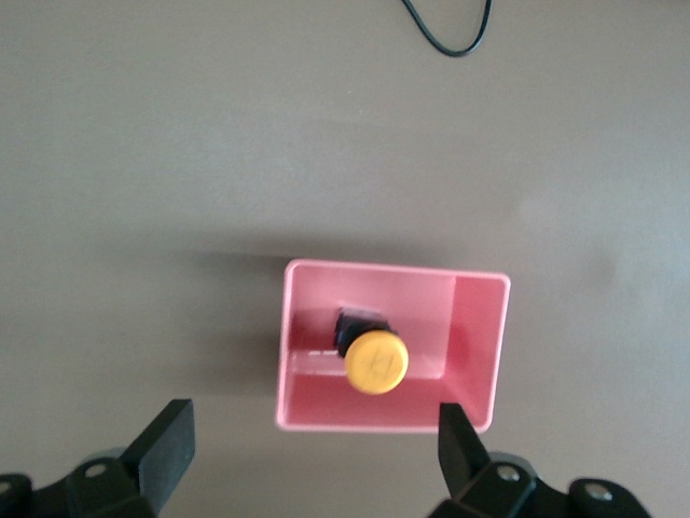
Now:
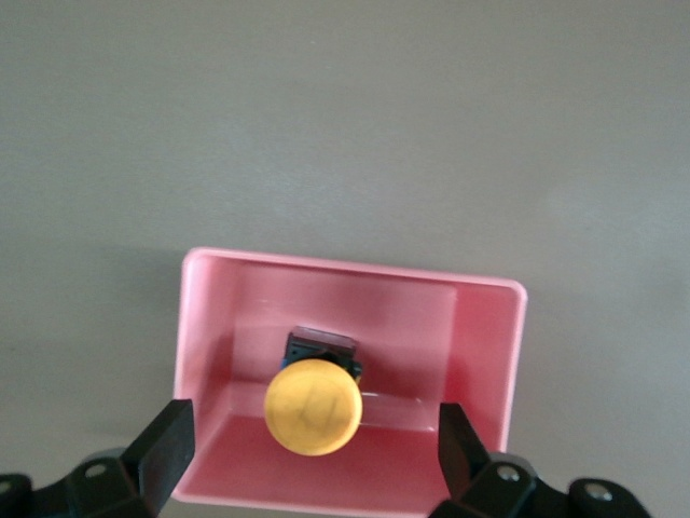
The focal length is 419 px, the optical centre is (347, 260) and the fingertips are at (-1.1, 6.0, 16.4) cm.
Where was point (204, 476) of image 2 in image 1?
[296, 412]
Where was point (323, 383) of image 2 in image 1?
[384, 347]
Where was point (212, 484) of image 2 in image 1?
[303, 416]
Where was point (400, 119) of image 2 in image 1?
[413, 150]
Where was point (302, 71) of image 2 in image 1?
[340, 114]
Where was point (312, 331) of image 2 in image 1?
[353, 310]
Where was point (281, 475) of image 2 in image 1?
[345, 408]
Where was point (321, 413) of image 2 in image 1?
[383, 366]
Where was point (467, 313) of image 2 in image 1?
[465, 295]
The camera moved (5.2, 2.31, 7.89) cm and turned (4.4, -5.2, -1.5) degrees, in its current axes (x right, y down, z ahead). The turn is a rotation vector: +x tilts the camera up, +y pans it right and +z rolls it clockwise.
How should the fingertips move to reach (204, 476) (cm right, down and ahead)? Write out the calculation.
In image 1: (296, 412)
Lens distortion: small
Without the rotation = (296, 412) rotated by (-4.4, 5.2, 1.5) degrees = (329, 447)
Disparity in x = 329 − 204 = 125 px
Pixels from centre = 329 − 347 = -18 px
Depth = (focal length × move right − pixels from centre × move ahead) / disparity = (419 × 5.2 − (-18) × 7.89) / 125 = (2178.8 − (-142.02)) / 125 = 2320.82 / 125 = 18.6 cm
Right of the camera = (x − centre x) × depth / focal length = (204 − 347) × 18.6 / 419 = -6.3 cm
Down from the camera = (y − centre y) × depth / focal length = (476 − 260) × 18.6 / 419 = 9.6 cm
Offset = (right, down, depth) − fingertips = (-6.3, 9.6, 18.6) − (-1.1, 6.0, 16.4) = (-5.2, 3.6, 2.2) cm
Is that point where the fingertips would close? no
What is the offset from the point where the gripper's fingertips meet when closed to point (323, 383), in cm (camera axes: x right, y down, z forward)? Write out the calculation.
In image 1: (384, 347)
Lens distortion: small
Without the rotation = (384, 347) rotated by (-4.4, 5.2, 1.5) degrees = (421, 384)
Disparity in x = 421 − 323 = 98 px
Pixels from centre = 421 − 347 = 74 px
Depth = (focal length × move right − pixels from centre × move ahead) / disparity = (419 × 5.2 − 74 × 7.89) / 98 = (2178.8 − 583.86) / 98 = 1594.94 / 98 = 16.3 cm
Right of the camera = (x − centre x) × depth / focal length = (323 − 347) × 16.3 / 419 = -0.9 cm
Down from the camera = (y − centre y) × depth / focal length = (383 − 260) × 16.3 / 419 = 4.8 cm
Offset = (right, down, depth) − fingertips = (-0.9, 4.8, 16.3) − (-1.1, 6.0, 16.4) = (0.2, -1.2, -0.1) cm
Is that point where the fingertips would close? maybe
